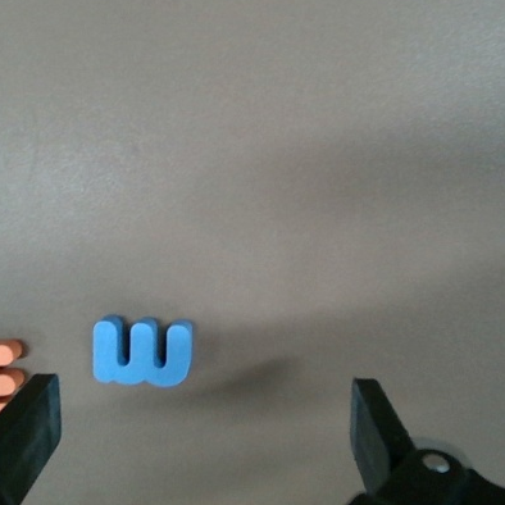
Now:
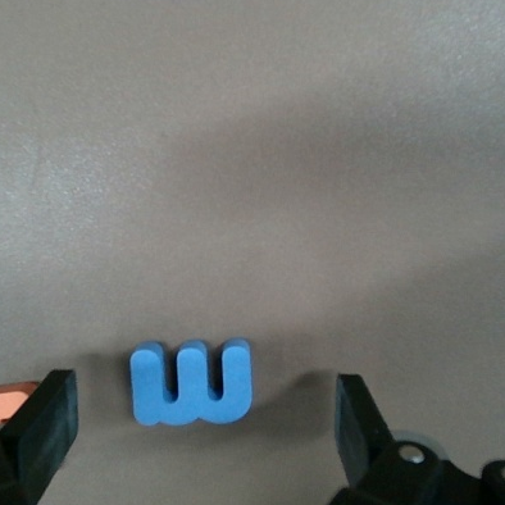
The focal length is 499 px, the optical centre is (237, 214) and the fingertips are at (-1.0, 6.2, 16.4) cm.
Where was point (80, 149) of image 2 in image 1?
[68, 154]
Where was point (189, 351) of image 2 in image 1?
[140, 326]
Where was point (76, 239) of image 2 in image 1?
[59, 227]
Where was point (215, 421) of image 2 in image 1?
[158, 384]
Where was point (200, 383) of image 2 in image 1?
[148, 353]
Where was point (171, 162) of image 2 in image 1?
[140, 171]
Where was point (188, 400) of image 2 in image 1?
[137, 365]
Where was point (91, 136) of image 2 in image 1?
[78, 145]
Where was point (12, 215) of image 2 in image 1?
[10, 203]
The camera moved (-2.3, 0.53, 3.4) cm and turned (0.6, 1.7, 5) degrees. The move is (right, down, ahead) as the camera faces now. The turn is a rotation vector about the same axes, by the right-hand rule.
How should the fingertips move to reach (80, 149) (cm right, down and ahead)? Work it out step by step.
Same point in image 1: (68, 154)
Lens distortion: small
Corrected for the turn = (68, 154) rotated by (-0.6, -1.7, -5) degrees = (47, 174)
Disparity in x = 47 - 80 = -33 px
Pixels from centre = 47 - 237 = -190 px
Depth = (focal length · move right - pixels from centre · move ahead) / disparity = (499 · (-2.3) - (-190) · 3.4) / (-33) = (-1147.7 - (-646)) / (-33) = -501.7 / (-33) = 15.2 cm
Right of the camera = (x - centre x) · depth / focal length = (80 - 237) · 15.2 / 499 = -4.8 cm
Down from the camera = (y - centre y) · depth / focal length = (149 - 214) · 15.2 / 499 = -2.0 cm
Offset = (right, down, depth) - fingertips = (-4.8, -2.0, 15.2) - (-1.0, 6.2, 16.4) = (-3.8, -8.2, -1.2) cm
Between the fingers? no
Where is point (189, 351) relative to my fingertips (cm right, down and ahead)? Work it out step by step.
Same point in image 1: (140, 326)
Lens distortion: small
Corrected for the turn = (140, 326) rotated by (-0.6, -1.7, -5) degrees = (135, 341)
Disparity in x = 135 - 189 = -54 px
Pixels from centre = 135 - 237 = -102 px
Depth = (focal length · move right - pixels from centre · move ahead) / disparity = (499 · (-2.3) - (-102) · 3.4) / (-54) = (-1147.7 - (-346.8)) / (-54) = -800.9 / (-54) = 14.8 cm
Right of the camera = (x - centre x) · depth / focal length = (189 - 237) · 14.8 / 499 = -1.4 cm
Down from the camera = (y - centre y) · depth / focal length = (351 - 214) · 14.8 / 499 = 4.1 cm
Offset = (right, down, depth) - fingertips = (-1.4, 4.1, 14.8) - (-1.0, 6.2, 16.4) = (-0.4, -2.1, -1.6) cm
Between the fingers? no
